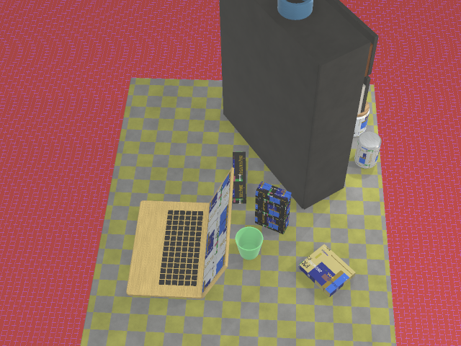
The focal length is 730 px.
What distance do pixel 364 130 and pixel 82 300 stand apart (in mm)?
1440

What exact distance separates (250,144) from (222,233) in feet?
1.592

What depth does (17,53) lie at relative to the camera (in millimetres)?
4030

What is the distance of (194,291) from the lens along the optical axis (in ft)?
6.983

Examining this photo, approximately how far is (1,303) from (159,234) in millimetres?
1213

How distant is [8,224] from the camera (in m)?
3.357

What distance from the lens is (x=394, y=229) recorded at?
3307 mm

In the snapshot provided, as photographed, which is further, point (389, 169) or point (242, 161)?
point (389, 169)

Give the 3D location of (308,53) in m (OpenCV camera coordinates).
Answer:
(0.196, -0.299, 1.826)

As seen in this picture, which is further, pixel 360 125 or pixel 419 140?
pixel 419 140

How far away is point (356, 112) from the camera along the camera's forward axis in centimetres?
205.9

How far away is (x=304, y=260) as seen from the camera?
2.172 m

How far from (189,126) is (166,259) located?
53.9 cm

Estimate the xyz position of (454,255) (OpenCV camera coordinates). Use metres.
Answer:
(0.992, 0.365, 3.221)

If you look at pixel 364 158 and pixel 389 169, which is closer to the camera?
pixel 364 158

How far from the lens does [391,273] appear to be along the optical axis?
10.409 ft

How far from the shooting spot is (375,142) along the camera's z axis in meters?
2.326
